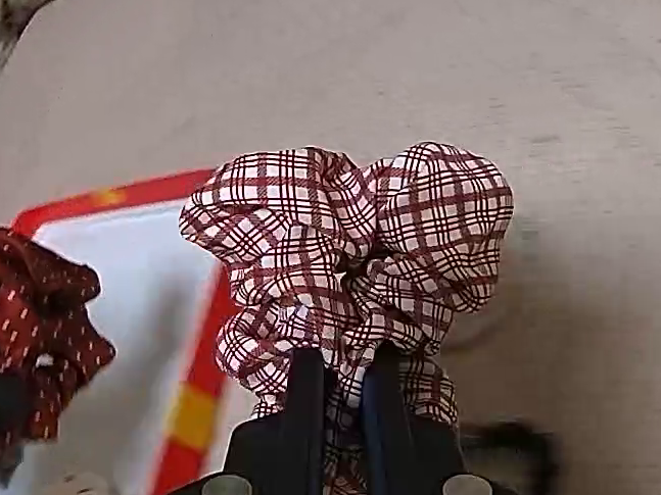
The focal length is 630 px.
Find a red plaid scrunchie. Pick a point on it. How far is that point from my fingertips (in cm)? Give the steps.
Where the fingertips would meet: at (337, 376), depth ≈ 12.9 cm
Red plaid scrunchie: at (351, 244), depth ≈ 13.4 cm
Ahead = object depth − fingertip depth = 13.4 − 12.9 = 0.5 cm
Right of the fingertips ≈ 0.3 cm
Down from the fingertips ≈ -2.8 cm
Straight-line distance = √(ahead² + right² + down²) = √(0.5² + 0.3² + (-2.8)²) = 2.9 cm
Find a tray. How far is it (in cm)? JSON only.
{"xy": [200, 377], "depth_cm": 28.1}
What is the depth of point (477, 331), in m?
0.241
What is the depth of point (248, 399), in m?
0.286
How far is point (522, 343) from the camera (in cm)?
22.8
